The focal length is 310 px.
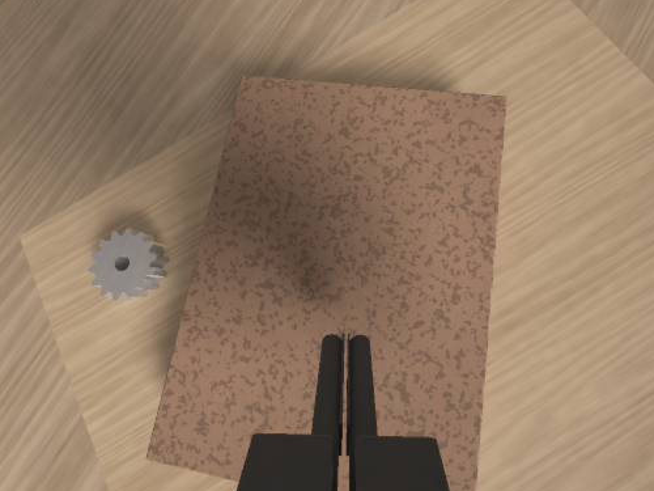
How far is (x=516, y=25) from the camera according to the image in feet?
0.530

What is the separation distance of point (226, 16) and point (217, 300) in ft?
0.569

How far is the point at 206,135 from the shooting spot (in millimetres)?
177

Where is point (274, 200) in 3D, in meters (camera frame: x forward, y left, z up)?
(0.133, 0.022, 0.019)

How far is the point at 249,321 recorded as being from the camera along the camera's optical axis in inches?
4.89

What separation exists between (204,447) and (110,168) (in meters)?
0.155

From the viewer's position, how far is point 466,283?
0.374 feet

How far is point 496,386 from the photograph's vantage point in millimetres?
130

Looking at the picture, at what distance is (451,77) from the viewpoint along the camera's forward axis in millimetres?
161

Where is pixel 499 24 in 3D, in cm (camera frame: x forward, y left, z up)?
(16.3, -9.5, 12.1)

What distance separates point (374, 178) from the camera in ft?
0.419

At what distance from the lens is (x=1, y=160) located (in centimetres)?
19.5

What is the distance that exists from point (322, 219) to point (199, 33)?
15.3 centimetres

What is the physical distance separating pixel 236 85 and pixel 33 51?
0.458ft
